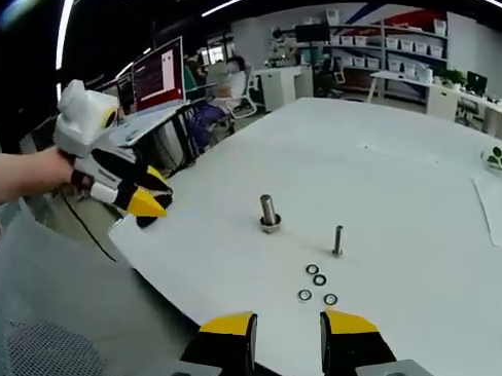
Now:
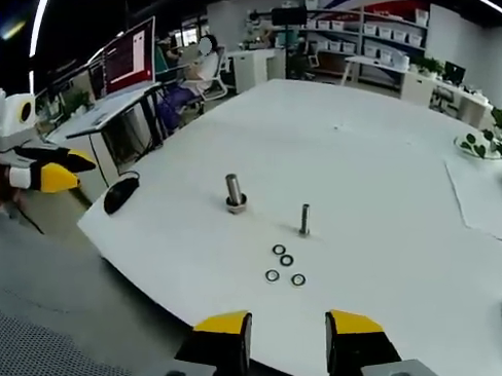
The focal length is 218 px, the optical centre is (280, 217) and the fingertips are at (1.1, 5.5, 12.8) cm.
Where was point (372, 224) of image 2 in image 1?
[403, 244]
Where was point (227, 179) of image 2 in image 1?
[262, 199]
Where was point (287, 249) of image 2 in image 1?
[320, 269]
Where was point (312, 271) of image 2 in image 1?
[343, 291]
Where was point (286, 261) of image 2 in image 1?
[319, 281]
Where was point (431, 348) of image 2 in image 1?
[450, 366]
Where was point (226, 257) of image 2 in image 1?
[260, 276]
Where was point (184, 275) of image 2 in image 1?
[217, 292]
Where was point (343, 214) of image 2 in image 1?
[374, 234]
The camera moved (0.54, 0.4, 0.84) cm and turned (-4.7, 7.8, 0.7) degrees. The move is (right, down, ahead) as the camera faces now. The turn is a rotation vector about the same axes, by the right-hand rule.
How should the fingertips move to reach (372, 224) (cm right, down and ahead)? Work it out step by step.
In image 1: (403, 244)
Lens distortion: too large to triangulate
Depth by eye ≈ 33.6 cm
Right of the camera ≈ 15.2 cm
Down from the camera ≈ 1.1 cm
From the fingertips = (right, down, depth) − fingertips = (15.2, 1.1, 33.6) − (1.1, 5.5, 12.8) = (14.1, -4.4, 20.8) cm
Between the fingers? no
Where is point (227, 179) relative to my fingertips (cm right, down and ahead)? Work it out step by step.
In image 1: (262, 199)
Lens distortion: small
With the camera's turn undone = (262, 199) rotated by (4.7, -7.8, -0.7) degrees = (231, 181)
Shift in x = 231 − 227 = 4 px, too small to triangulate
Depth by eye ≈ 32.1 cm
Right of the camera ≈ -8.0 cm
Down from the camera ≈ -5.9 cm
From the fingertips = (right, down, depth) − fingertips = (-8.0, -5.9, 32.1) − (1.1, 5.5, 12.8) = (-9.1, -11.4, 19.3) cm
Between the fingers? no
